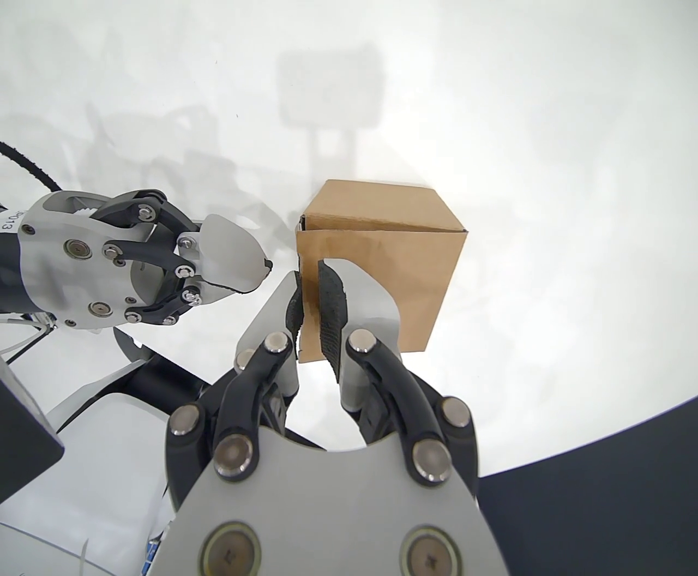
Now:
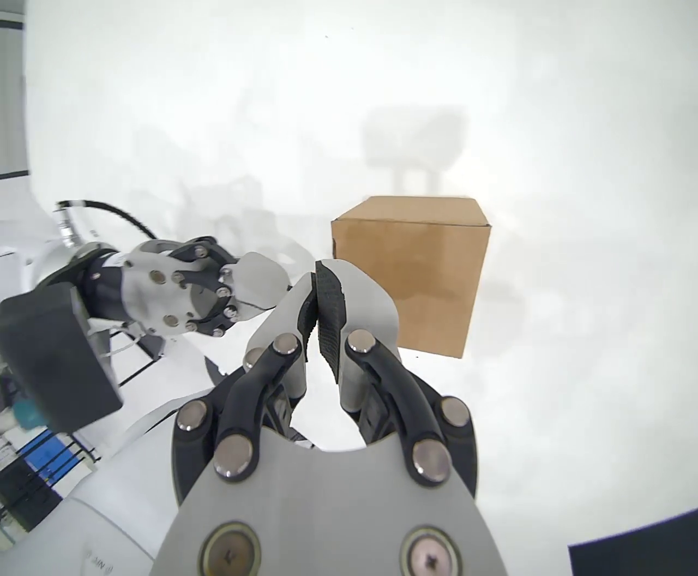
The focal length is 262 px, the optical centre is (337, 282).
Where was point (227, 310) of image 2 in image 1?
[186, 293]
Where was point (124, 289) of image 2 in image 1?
[24, 268]
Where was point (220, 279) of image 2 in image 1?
[175, 252]
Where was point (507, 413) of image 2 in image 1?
[465, 376]
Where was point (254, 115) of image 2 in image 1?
[214, 20]
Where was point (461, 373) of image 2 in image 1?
[430, 343]
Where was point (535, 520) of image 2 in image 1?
hidden
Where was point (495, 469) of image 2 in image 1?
hidden
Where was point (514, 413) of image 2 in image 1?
[471, 376]
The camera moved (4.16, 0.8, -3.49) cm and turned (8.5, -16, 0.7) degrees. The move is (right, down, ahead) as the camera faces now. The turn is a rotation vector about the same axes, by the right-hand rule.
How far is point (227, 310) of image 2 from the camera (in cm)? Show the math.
Same point in image 1: (186, 293)
Lens distortion: small
Without the rotation = (186, 293) rotated by (-8.5, 16, -0.7) degrees = (271, 331)
Parallax in x = 271 - 227 = 44 px
Pixels from centre = 271 - 337 = -66 px
Depth = (focal length · move right - pixels from centre · move ahead) / parallax = (262 · 4.16 - (-66) · (-3.49)) / 44 = (1089.92 - 230.34) / 44 = 859.58 / 44 = 19.5 cm
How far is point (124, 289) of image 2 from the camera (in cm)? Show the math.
Same point in image 1: (24, 268)
Lens distortion: too large to triangulate
Depth ≈ 18.5 cm
